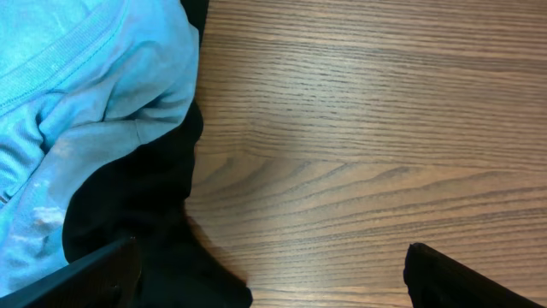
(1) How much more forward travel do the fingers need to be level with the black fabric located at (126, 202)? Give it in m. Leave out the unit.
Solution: 0.089
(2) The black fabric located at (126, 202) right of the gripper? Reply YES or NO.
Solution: NO
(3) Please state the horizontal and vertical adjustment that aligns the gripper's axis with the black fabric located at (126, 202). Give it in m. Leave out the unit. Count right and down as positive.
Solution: [-0.104, 0.044]
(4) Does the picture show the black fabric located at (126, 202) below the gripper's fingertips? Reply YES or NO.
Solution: NO
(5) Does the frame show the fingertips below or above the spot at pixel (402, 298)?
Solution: above
